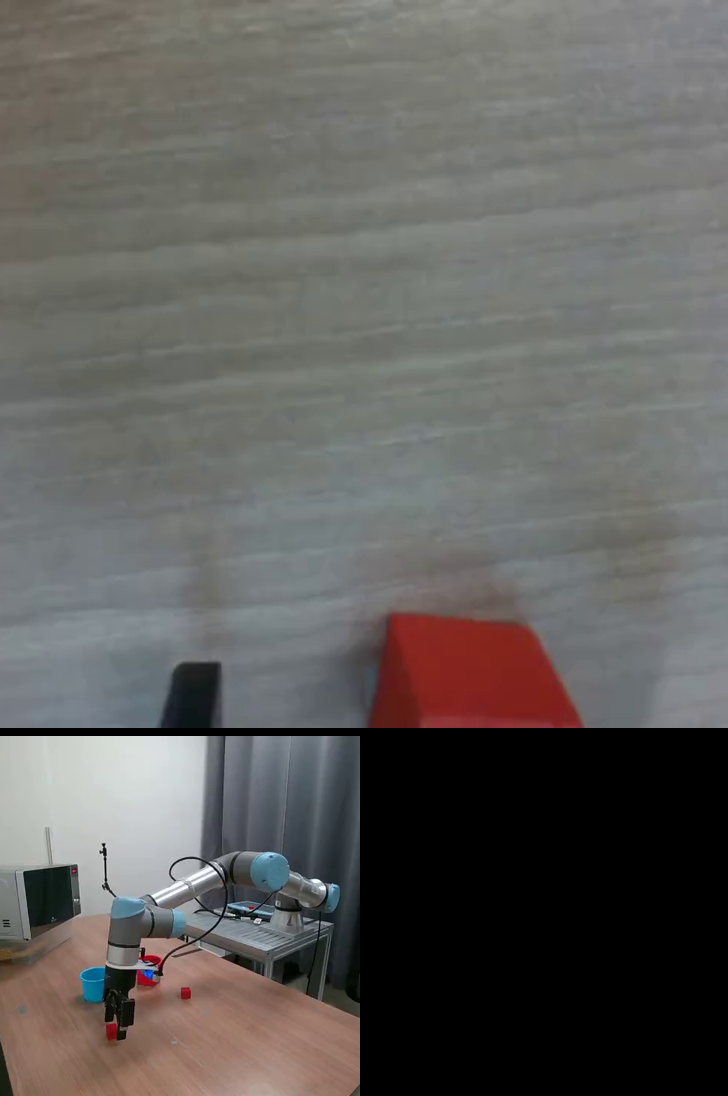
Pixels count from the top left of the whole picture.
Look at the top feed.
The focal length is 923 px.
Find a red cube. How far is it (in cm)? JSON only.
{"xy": [466, 675], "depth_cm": 14.7}
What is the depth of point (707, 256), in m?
0.14
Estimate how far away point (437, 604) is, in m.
0.16
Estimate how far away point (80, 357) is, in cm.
14.1
